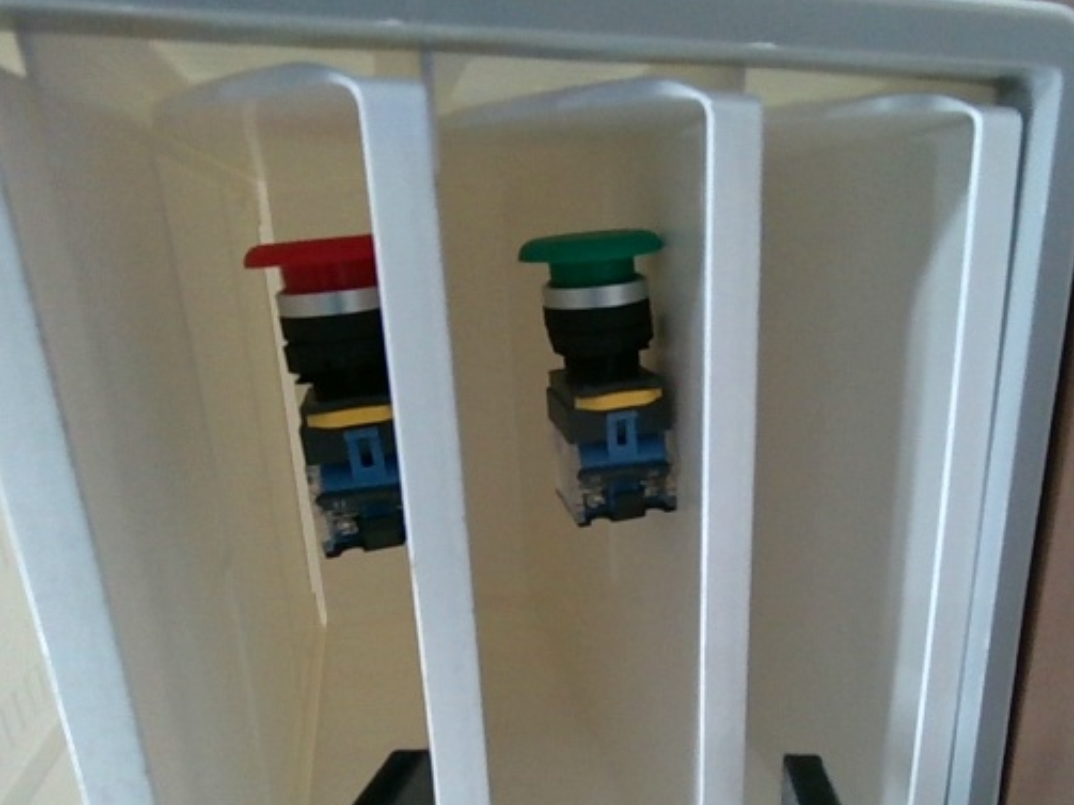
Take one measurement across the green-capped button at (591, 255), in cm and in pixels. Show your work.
Actual span ~ 1.3 cm
Endpoints: (589, 231), (594, 284)
Apparent span = sqrt((594 - 589)**2 + (284 - 231)**2) = 53 px
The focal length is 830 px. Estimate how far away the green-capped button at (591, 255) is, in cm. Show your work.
Distance from the camera = focal length * actual span / apparent span = 830 * 1.3 / 53 = 20.4 cm
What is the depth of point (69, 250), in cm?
15.1
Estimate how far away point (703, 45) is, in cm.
15.6
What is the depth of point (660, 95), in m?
0.164
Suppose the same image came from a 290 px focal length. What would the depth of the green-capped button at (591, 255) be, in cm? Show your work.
Distance from the camera = focal length * actual span / apparent span = 290 * 1.3 / 53 = 7.1 cm
